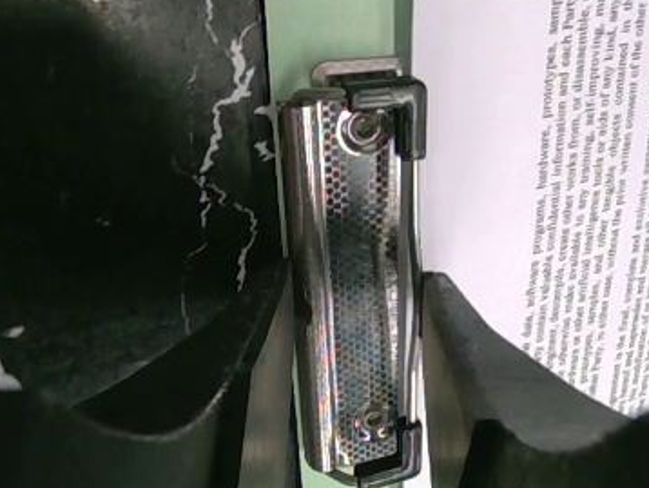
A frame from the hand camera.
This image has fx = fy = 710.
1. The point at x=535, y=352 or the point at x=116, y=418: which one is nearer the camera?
The point at x=116, y=418 sits closer.
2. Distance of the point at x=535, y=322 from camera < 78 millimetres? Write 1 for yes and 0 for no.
0
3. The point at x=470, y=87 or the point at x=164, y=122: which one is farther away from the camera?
Farther: the point at x=470, y=87
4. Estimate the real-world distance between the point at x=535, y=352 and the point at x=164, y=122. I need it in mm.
Estimated: 122 millimetres.
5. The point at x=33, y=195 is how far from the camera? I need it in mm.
123 millimetres.
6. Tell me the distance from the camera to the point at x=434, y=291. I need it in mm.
It's about 128 millimetres away.
